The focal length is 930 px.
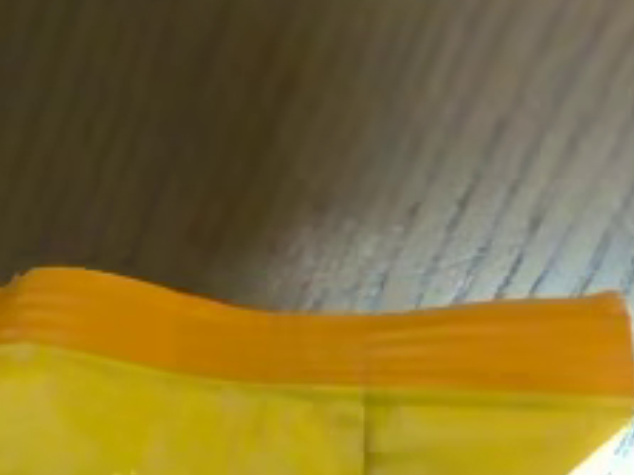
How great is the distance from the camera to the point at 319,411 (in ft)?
0.22

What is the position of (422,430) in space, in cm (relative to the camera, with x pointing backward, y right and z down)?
(-6.9, 0.7, 1.4)

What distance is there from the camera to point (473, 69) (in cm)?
13.8

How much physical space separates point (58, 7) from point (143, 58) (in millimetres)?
15

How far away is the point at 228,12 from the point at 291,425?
0.09m

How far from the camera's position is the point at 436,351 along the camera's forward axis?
0.07m

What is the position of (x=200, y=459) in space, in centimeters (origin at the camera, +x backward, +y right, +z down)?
(-6.6, -0.9, 1.6)

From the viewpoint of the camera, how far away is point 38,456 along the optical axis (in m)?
0.07

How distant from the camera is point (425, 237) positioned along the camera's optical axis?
0.474 feet

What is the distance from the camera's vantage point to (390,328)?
0.07 meters

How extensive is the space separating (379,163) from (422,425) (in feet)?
0.25

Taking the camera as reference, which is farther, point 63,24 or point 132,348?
point 63,24

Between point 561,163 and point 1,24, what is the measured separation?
0.09 meters

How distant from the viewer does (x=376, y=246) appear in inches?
5.71

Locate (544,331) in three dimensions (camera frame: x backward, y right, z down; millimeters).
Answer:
(-73, 17, 7)

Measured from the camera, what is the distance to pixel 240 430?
6.7cm

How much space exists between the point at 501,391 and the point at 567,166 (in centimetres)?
7.8

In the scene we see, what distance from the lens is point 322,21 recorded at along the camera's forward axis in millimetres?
137

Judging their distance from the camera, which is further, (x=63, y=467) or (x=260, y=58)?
(x=260, y=58)

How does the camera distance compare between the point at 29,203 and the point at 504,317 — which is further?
the point at 29,203
